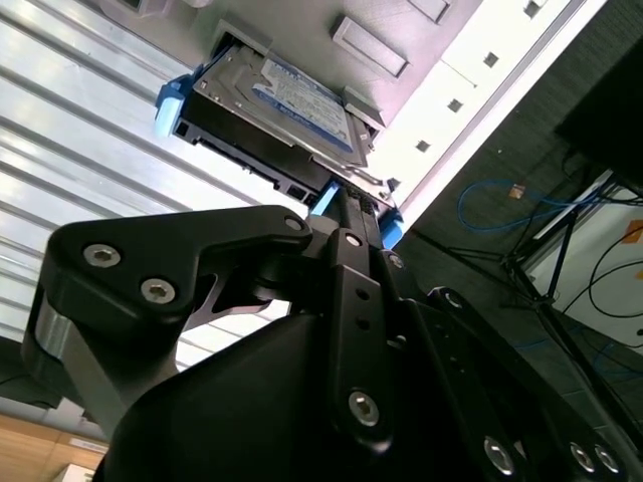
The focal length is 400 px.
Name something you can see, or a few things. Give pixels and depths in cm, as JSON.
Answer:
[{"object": "disk", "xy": [291, 100], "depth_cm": 20.9}]

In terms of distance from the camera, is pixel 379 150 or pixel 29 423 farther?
pixel 29 423

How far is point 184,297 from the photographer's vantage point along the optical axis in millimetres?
75

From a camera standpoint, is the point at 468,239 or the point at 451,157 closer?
the point at 451,157

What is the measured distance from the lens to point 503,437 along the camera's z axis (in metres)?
0.069

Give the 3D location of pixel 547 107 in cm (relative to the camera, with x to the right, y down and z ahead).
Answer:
(64.4, -37.3, 112.1)

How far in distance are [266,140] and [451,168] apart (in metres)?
0.223

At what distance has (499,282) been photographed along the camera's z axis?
50.10 inches

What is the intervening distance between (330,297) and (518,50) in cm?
28.8

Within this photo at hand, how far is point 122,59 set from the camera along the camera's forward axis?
28.6cm

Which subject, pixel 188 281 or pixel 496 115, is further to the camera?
pixel 496 115

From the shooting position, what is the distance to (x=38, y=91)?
0.973 feet

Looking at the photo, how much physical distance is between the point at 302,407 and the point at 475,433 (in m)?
0.030

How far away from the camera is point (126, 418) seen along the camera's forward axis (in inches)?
2.26

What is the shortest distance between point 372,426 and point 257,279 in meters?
0.058

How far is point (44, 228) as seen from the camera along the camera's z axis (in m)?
0.362

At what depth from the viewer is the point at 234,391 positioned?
6.5 cm

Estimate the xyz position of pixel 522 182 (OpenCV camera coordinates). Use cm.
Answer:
(64.2, -18.1, 125.5)
